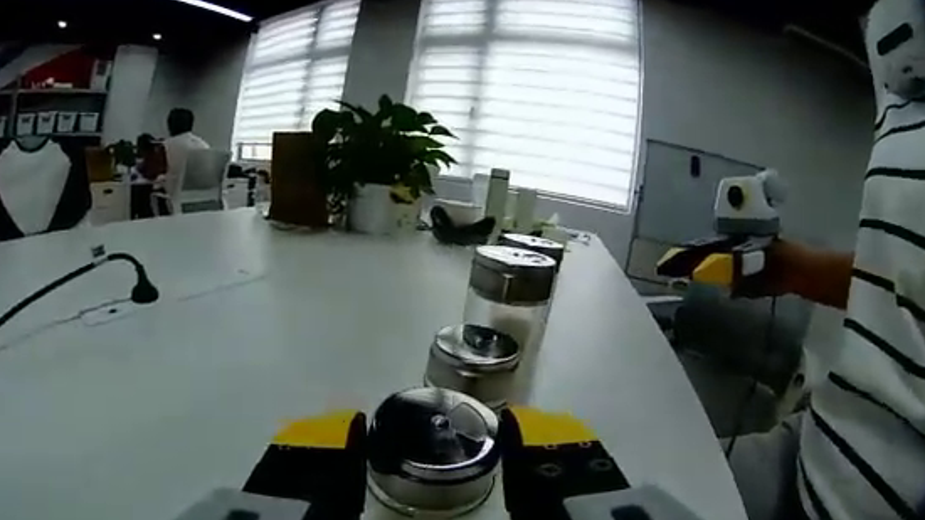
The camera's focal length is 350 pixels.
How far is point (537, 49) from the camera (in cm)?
210.8
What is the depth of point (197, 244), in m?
0.570
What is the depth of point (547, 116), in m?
2.171
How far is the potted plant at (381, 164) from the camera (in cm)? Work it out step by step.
Actual size ≈ 33.3 cm
Edge pixels: (323, 172), (452, 156)
Apparent size = sqrt((452 - 323)^2 + (172 - 156)^2) = 130 px
Depth = focal length * actual size / apparent size = 350 * 33.3 / 130 = 89.7 cm
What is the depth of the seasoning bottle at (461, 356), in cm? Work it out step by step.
Actual size ≈ 3.9 cm
Edge pixels: (431, 346), (511, 375)
Apparent size = sqrt((511 - 431)^2 + (375 - 346)^2) = 85 px
Depth = focal length * actual size / apparent size = 350 * 3.9 / 85 = 16.1 cm
